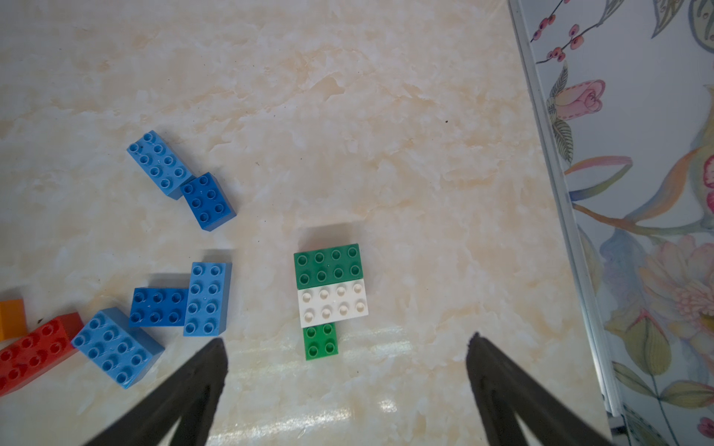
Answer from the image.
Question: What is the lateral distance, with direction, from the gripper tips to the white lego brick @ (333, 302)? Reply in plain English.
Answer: I need to move sideways to line up with the white lego brick @ (333, 302), and the move is 1.7 centimetres left.

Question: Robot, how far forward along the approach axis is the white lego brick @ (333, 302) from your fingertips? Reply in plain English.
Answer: Only counting the approach direction, the white lego brick @ (333, 302) is forward of the fingertip plane by 11.5 centimetres.

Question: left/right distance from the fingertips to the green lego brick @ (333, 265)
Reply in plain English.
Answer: Lining my fingers up with the green lego brick @ (333, 265) takes a sideways move of 1.7 centimetres left.

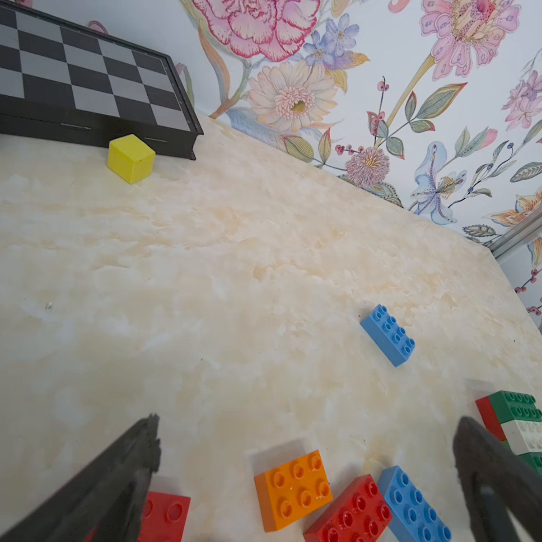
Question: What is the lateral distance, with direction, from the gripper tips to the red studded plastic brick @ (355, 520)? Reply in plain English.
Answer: I need to move sideways to line up with the red studded plastic brick @ (355, 520), and the move is 3.4 centimetres right.

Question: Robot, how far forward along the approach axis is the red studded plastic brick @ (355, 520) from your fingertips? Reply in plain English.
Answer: Only counting the approach direction, the red studded plastic brick @ (355, 520) is forward of the fingertip plane by 5.5 centimetres.

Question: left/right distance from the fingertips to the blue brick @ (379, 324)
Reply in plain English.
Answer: Lining my fingers up with the blue brick @ (379, 324) takes a sideways move of 8.4 centimetres right.

